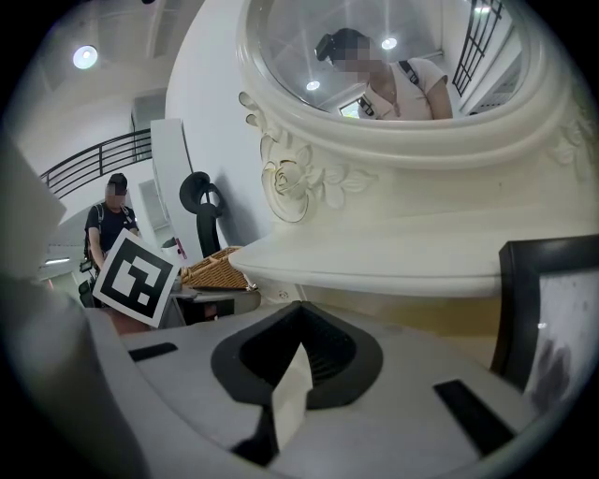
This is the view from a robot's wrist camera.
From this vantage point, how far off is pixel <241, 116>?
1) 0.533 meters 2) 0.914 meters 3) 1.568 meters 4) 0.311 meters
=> 4)
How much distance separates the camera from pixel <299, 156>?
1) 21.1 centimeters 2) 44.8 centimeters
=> 1)
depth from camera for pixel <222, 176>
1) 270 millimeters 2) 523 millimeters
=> 2)
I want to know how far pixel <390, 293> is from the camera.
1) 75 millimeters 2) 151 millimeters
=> 1)
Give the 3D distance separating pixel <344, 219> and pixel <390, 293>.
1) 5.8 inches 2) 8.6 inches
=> 1)
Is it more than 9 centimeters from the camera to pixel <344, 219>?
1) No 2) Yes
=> 2)
